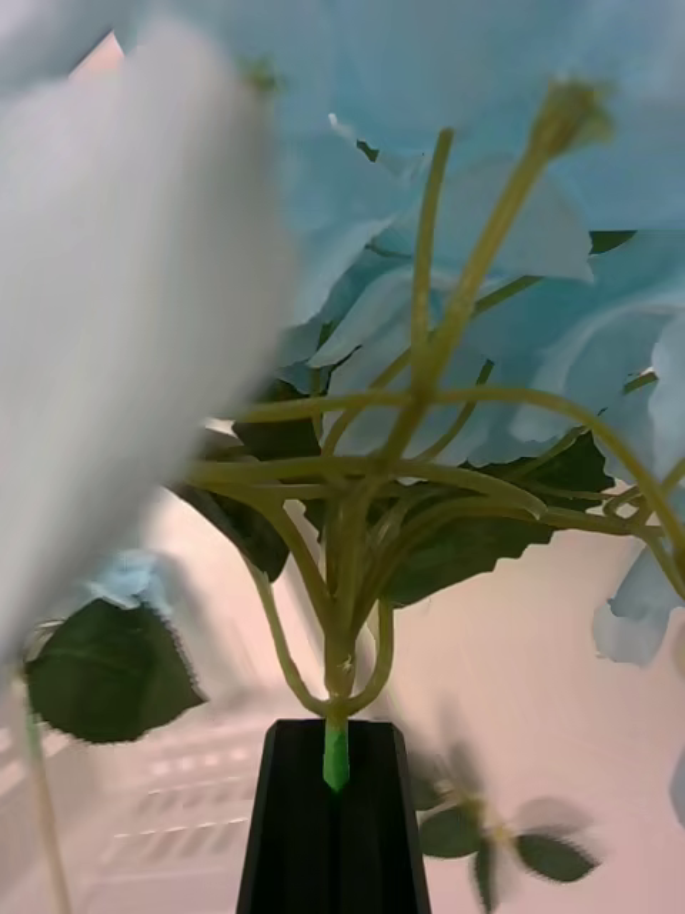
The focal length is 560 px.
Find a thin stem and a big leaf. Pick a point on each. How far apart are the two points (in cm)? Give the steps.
Thin stem: pixel (291, 671), depth ≈ 37.6 cm
Big leaf: pixel (103, 671), depth ≈ 33.2 cm
Gap across the image ≈ 11.0 cm
Depth gap = 37.6 - 33.2 = 4.4 cm
Distance = sqrt(gap across the image^2 + depth gap^2) = sqrt(11.0^2 + 4.4^2) = 11.8 cm
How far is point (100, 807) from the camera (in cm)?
42.1
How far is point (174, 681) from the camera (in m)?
0.347
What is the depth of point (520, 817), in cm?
34.7
